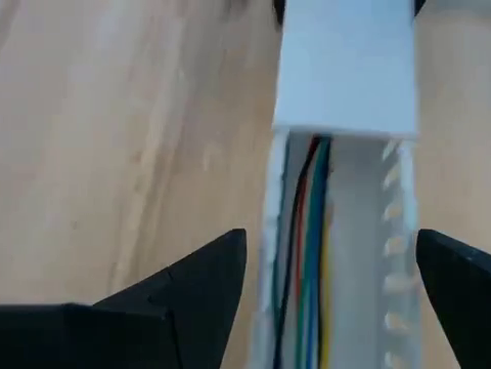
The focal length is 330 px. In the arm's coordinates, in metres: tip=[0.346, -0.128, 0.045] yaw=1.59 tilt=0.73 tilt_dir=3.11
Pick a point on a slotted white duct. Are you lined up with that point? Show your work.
Slotted white duct: pixel (343, 246)
Going straight down, the gripper lands at: (307, 269)
Error right in the picture ≈ 0.016 m
Error up in the picture ≈ 0.010 m
Picture right, in the arm's axes = (cos(yaw), sin(yaw)) = (cos(1.59), sin(1.59)) = (-0.019, 1.000)
Picture up, in the arm's axes = (-sin(yaw), cos(yaw)) = (-1.000, -0.019)
Move = error right * picture right + error up * picture up = 0.016 * (-0.019, 1.000) + 0.010 * (-1.000, -0.019) = (-0.010, 0.016) m
Target = tip + move = (0.346, -0.128) + (-0.010, 0.016) = (0.336, -0.112) m
Length of the move = sqrt((-0.010)^2 + 0.016^2) = 0.019 m
Lined up (within 0.02 m)? 0.019 < 0.02, so yes
